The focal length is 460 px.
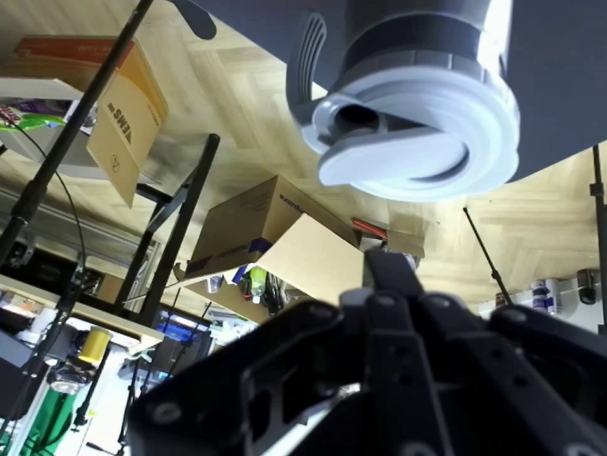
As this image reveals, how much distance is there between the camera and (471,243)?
211.6 cm

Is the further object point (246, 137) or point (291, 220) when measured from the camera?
point (291, 220)

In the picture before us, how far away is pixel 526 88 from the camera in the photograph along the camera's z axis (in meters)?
0.46

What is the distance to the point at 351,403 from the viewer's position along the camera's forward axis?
91mm

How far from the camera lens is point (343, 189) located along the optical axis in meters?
1.93

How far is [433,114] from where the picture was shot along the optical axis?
18.5cm

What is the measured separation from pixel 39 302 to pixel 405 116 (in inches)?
54.36

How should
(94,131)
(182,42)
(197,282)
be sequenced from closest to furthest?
(94,131) < (182,42) < (197,282)

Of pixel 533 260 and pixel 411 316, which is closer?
pixel 411 316

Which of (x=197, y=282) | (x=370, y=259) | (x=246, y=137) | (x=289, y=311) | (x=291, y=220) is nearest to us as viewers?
(x=289, y=311)

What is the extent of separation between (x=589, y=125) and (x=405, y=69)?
39.8 cm

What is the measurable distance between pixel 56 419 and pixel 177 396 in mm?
3772

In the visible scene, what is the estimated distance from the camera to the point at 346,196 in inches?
77.56

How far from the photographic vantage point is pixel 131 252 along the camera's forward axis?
287.0cm

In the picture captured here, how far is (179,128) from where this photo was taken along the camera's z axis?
1.79m

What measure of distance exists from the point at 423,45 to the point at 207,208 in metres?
2.16

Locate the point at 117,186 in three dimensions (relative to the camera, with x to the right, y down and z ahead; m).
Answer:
(-0.563, -0.125, 1.403)

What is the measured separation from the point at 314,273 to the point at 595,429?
173.7 cm

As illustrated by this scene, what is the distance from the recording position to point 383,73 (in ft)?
0.58

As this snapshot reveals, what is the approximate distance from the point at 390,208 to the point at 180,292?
182.1cm

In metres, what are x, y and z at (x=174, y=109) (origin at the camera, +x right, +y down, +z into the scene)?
(-0.471, -0.434, 1.698)

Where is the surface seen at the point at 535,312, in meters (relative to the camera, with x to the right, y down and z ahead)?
(0.060, 0.022, 0.120)

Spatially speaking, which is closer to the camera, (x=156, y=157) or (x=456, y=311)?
(x=456, y=311)
